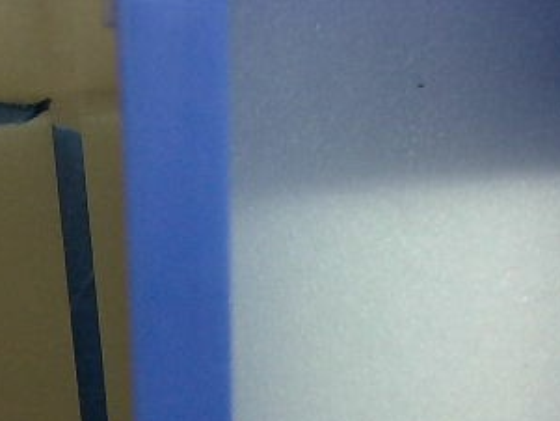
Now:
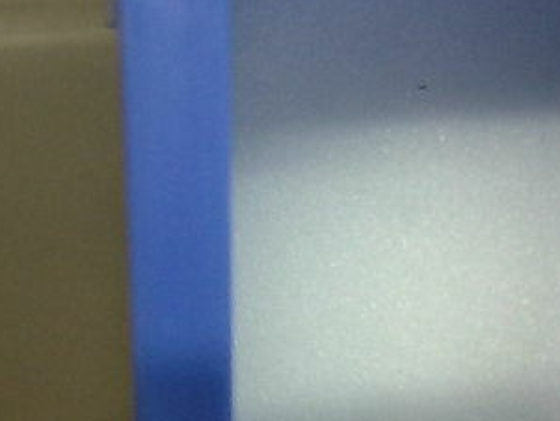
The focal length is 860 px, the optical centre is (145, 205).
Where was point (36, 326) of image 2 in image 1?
out of view
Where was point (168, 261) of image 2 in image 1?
moved
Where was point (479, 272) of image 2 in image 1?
out of view
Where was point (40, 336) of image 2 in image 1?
out of view
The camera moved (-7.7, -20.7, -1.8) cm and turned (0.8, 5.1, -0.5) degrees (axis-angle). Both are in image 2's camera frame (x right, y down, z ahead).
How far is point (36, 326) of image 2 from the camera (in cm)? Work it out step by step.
In image 1: out of view, so can't triangulate
Estimated depth ≈ 28.8 cm
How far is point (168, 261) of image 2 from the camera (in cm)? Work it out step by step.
In image 1: it moved, so can't triangulate
Estimated depth ≈ 9.0 cm
